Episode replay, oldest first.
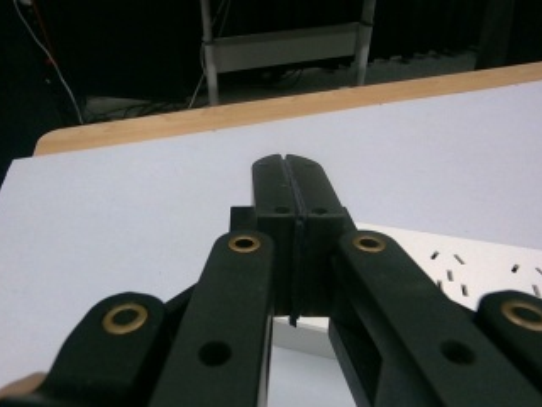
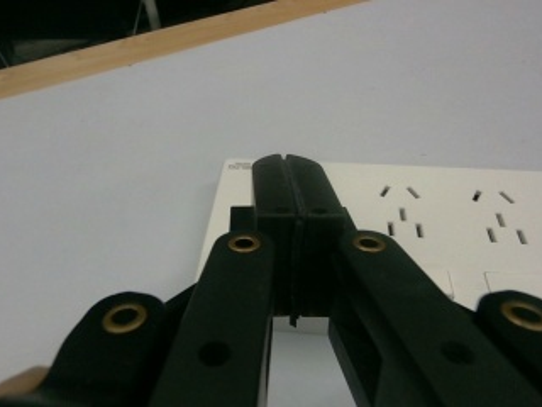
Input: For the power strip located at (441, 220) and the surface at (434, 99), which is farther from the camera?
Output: the surface at (434, 99)
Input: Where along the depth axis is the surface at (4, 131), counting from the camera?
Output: 28.0 centimetres
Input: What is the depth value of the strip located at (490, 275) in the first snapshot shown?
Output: 21.9 centimetres
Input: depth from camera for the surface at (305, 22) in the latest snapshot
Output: 38.1 centimetres
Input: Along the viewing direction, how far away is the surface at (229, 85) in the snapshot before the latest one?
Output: 209.6 centimetres
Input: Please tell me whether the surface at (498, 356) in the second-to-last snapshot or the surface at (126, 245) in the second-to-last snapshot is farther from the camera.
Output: the surface at (126, 245) in the second-to-last snapshot
